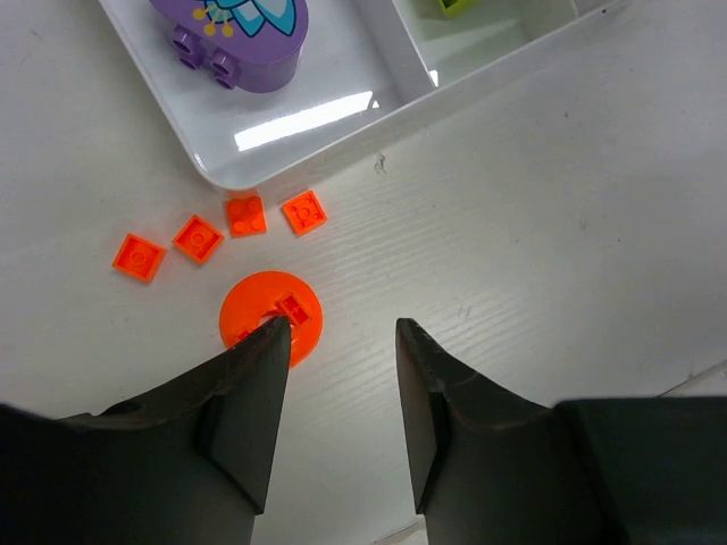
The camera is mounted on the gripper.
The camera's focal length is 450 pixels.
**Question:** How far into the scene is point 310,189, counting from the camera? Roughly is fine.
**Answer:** 8 in

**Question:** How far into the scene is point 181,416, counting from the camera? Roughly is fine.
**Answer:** 3 in

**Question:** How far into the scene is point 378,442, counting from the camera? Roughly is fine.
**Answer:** 9 in

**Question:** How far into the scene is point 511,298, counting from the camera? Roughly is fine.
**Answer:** 9 in

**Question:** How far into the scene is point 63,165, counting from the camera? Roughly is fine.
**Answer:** 7 in

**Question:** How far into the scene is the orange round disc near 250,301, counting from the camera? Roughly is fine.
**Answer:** 8 in

